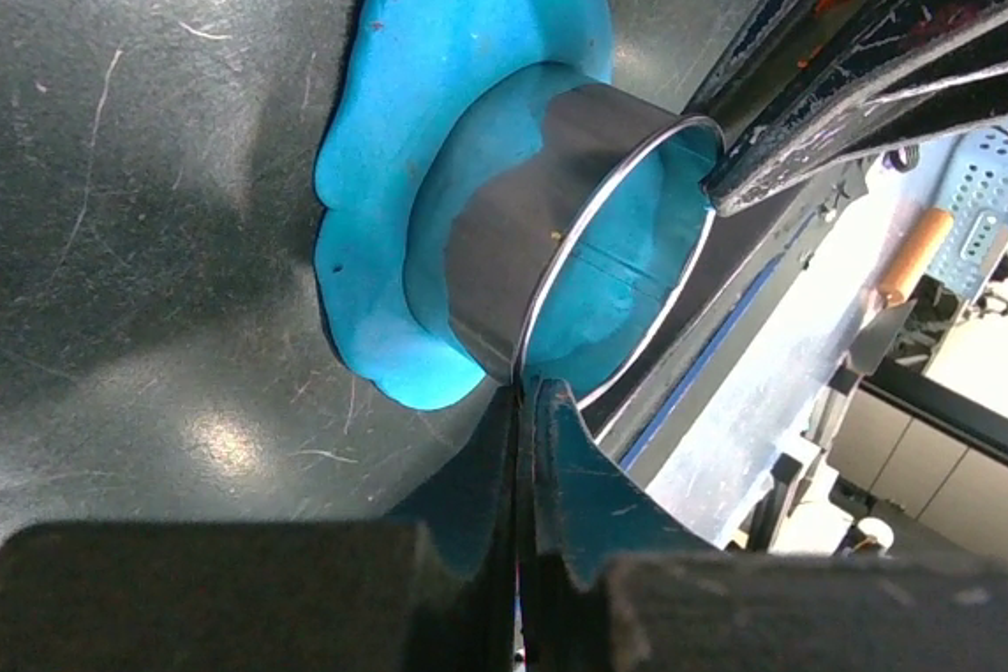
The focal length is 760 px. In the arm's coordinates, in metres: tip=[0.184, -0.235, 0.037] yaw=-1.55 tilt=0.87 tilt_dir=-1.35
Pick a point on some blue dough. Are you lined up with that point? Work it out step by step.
Blue dough: at (487, 4)
Where the gripper would land, going straight down: (423, 329)
Error right in the picture ≈ 0.020 m
Error up in the picture ≈ 0.065 m
Picture right, in the arm's axes = (cos(yaw), sin(yaw)) = (cos(-1.55), sin(-1.55)) = (0.021, -1.000)
Picture up, in the arm's axes = (-sin(yaw), cos(yaw)) = (1.000, 0.021)
Move = error right × picture right + error up × picture up = 0.020 × (0.021, -1.000) + 0.065 × (1.000, 0.021) = (0.065, -0.019) m
Target = tip + move = (0.184, -0.235) + (0.065, -0.019) = (0.249, -0.254) m
Distance to move = √(0.065² + (-0.019)²) = 0.068 m
Lined up (within 0.02 m)? 0.068 ≥ 0.02, so no
